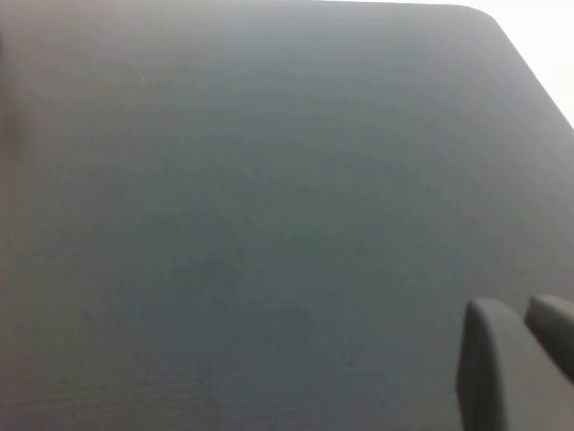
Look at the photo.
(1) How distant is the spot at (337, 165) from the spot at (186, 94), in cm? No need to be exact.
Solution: About 12 centimetres.
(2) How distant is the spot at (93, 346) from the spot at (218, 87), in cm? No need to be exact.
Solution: About 23 centimetres.
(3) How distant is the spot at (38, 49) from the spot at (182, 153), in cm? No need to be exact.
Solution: About 16 centimetres.
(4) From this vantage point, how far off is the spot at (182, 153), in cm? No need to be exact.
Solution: About 38 centimetres.
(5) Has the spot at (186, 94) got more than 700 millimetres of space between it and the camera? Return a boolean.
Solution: False
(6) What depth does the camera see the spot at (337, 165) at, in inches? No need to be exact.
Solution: About 15 inches.
